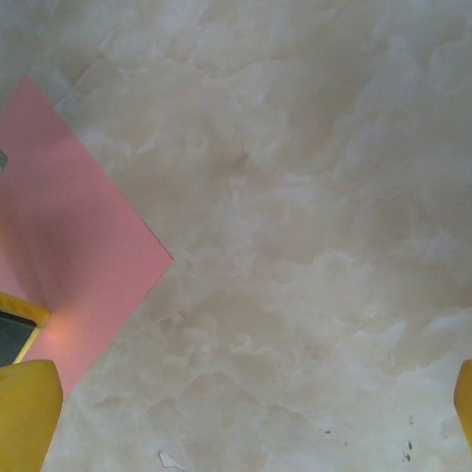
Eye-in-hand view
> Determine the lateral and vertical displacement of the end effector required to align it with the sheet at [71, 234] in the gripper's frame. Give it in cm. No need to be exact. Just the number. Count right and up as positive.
[-12, -4]
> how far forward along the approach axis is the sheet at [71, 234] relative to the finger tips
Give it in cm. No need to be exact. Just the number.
16
